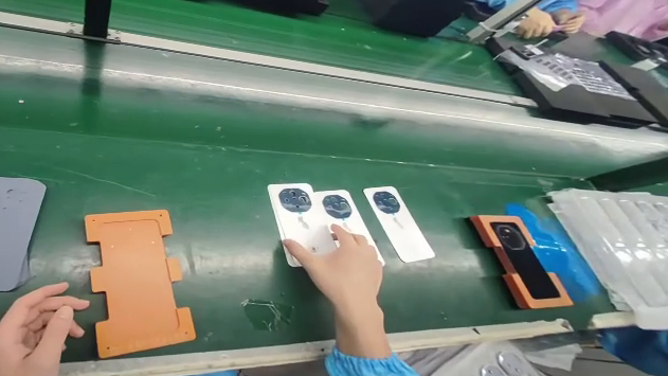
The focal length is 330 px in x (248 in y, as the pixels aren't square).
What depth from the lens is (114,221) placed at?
1.105 feet

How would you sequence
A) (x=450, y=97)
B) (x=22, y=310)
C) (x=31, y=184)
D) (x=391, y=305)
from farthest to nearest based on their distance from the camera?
(x=450, y=97), (x=391, y=305), (x=31, y=184), (x=22, y=310)

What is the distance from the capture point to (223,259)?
1.422 feet

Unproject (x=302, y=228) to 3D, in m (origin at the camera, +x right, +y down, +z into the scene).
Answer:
(-0.047, 0.081, 0.539)

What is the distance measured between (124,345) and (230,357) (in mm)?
135

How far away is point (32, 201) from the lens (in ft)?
0.95

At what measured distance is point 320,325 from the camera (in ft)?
1.60

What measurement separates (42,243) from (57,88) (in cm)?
32.1

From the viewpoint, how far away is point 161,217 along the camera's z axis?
377 millimetres

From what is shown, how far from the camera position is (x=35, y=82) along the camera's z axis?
366mm

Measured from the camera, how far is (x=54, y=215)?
1.026ft

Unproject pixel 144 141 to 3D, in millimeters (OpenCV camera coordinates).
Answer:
(-266, -94, 437)

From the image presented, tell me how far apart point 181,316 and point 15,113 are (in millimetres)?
435

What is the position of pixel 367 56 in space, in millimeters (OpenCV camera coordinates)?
(80, -474, 1026)

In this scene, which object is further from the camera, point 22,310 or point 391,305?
point 391,305

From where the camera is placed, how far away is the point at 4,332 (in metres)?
0.20

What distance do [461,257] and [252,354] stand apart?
0.46 metres

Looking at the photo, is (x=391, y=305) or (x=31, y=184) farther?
(x=391, y=305)

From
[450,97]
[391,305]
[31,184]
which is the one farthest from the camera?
[450,97]

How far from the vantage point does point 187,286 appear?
38.7 centimetres

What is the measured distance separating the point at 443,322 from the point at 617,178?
98.3cm

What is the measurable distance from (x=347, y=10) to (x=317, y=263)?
0.93 meters
